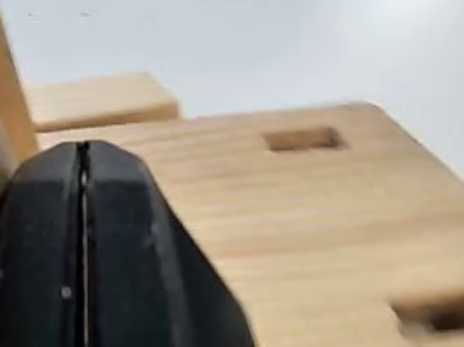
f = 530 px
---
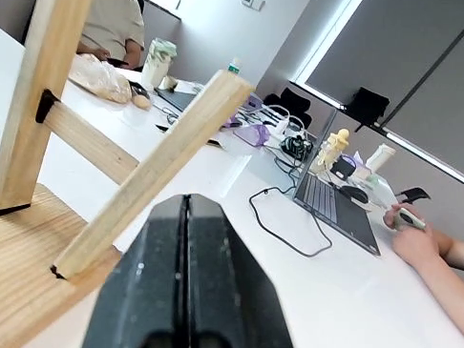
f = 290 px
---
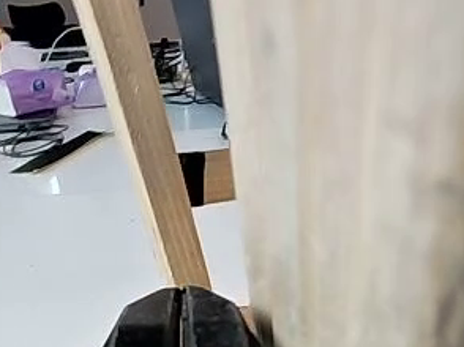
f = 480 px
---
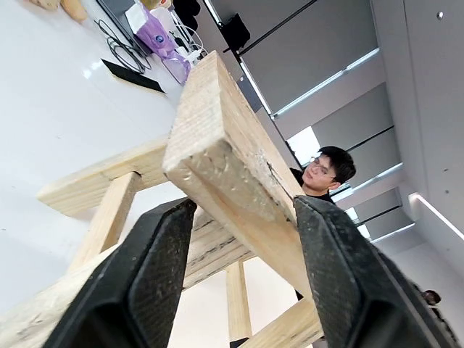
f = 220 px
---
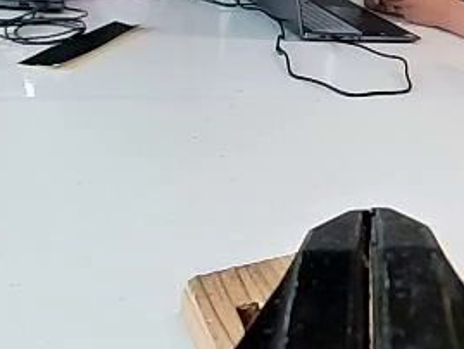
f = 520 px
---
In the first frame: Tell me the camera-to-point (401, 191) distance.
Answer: Depth: 22.0 cm.
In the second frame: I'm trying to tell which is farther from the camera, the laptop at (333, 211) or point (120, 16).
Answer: Farther: point (120, 16)
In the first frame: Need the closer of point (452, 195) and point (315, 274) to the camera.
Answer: The closer one is point (315, 274).
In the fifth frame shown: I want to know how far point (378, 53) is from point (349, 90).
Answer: I get 20.9 cm.
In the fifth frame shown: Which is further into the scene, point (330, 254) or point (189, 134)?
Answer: Point (189, 134) is deeper.
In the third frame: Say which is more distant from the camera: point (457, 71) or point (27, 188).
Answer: point (27, 188)
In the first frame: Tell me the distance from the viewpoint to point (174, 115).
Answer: Estimated at 25.0 cm.
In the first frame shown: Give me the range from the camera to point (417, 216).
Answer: 21.2 cm or so.
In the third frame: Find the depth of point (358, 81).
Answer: Its depth is about 4.5 cm.
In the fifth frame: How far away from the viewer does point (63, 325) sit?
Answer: I'd say 30.3 cm.
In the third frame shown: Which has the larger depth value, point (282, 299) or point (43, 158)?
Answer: Point (43, 158) is more distant.
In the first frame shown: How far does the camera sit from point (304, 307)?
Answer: Close to 17.4 cm.
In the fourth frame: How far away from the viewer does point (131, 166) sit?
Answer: Looks like 17.7 cm.
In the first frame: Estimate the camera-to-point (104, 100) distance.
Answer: About 24.3 cm from the camera.
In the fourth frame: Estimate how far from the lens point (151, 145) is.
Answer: I'd say 17.1 cm.
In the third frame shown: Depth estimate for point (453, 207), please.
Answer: 4.2 cm, roughly.
